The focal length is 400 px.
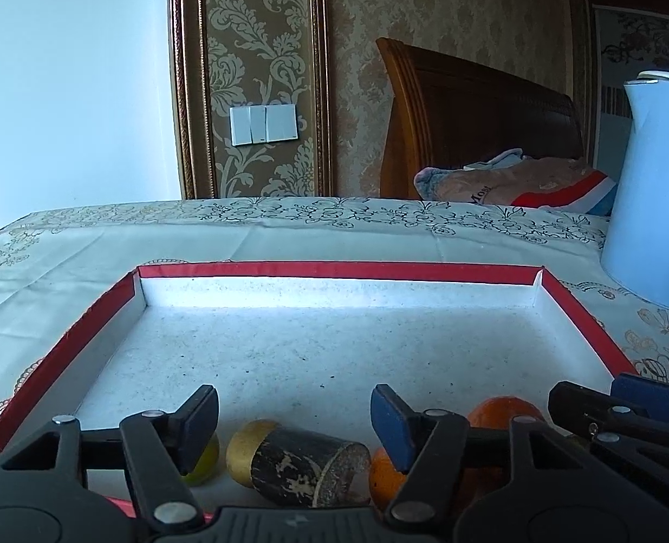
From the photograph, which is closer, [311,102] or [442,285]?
[442,285]

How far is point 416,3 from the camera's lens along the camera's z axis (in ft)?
3.800

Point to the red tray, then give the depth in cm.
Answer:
(51, 364), 18.1 cm

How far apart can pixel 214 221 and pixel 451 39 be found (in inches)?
51.49

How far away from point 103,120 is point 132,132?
0.238 feet

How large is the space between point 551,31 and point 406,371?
2571 millimetres

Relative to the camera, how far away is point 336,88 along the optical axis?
1065mm

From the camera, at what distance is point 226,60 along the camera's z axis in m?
0.793

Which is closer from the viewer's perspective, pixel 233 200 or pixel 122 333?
pixel 122 333

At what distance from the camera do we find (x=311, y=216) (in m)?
0.514

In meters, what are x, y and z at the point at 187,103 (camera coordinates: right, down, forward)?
(-0.300, -0.359, 0.766)

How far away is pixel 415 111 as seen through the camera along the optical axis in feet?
3.660

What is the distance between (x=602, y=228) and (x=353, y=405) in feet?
1.775

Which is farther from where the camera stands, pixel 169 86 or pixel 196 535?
pixel 169 86

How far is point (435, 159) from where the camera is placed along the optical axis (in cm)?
119.1

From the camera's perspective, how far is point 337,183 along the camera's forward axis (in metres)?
1.167

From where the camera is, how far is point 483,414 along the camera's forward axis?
0.159 meters

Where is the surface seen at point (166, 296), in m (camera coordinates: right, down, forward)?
(-0.127, 0.018, 0.289)
